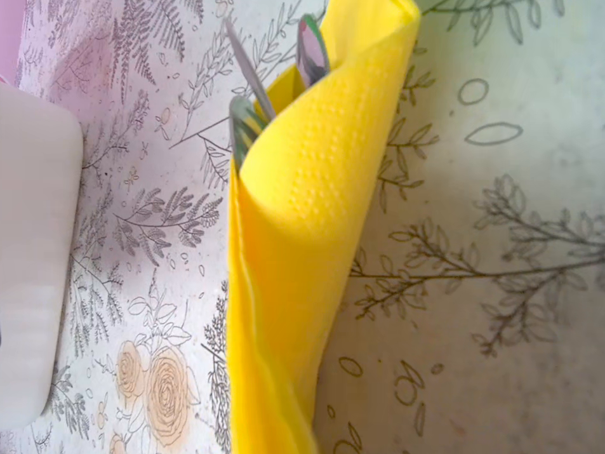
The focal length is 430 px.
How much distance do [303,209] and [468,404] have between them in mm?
54

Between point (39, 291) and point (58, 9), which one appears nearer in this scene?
point (39, 291)

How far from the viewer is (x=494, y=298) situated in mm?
94

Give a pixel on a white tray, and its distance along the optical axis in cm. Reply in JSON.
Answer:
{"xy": [13, 244], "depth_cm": 25.4}

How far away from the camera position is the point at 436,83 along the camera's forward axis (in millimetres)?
111

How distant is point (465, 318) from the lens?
0.319ft

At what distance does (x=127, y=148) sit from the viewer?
24.4 cm

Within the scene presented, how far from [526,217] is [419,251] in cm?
2.4

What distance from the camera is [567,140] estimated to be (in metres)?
0.09

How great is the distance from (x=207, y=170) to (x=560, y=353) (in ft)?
0.45

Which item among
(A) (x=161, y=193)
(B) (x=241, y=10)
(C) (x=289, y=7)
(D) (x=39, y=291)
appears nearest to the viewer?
(C) (x=289, y=7)

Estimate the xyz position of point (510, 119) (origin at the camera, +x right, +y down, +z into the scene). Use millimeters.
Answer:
(43, -21, 97)

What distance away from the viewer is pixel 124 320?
21.8 centimetres

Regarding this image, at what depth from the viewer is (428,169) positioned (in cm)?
10.9

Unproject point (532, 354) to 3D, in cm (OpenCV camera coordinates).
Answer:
(4.4, 2.4, 8.8)

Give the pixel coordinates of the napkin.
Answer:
(290, 270)

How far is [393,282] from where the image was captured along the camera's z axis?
0.11 m

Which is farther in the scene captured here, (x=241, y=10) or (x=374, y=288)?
(x=241, y=10)

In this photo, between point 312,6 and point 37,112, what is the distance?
0.22 m
